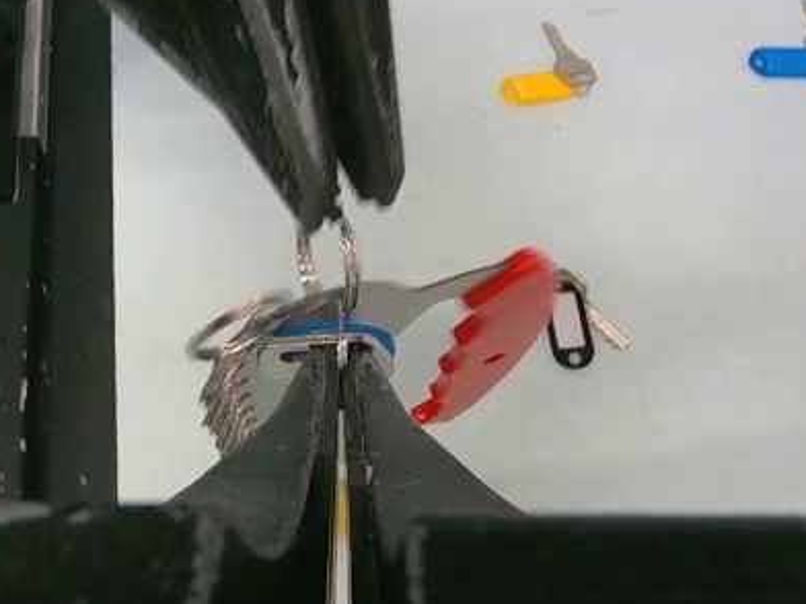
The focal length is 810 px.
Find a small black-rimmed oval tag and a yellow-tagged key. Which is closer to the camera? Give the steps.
Small black-rimmed oval tag: pixel (570, 333), depth: about 41.0 cm
Yellow-tagged key: pixel (541, 85), depth: about 48.4 cm
Depths: 41.0 < 48.4
Closer to the camera: small black-rimmed oval tag
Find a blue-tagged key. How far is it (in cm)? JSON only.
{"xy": [788, 60], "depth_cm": 50.4}
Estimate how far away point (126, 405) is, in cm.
38.4
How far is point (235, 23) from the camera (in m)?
0.12
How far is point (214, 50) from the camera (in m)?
0.13
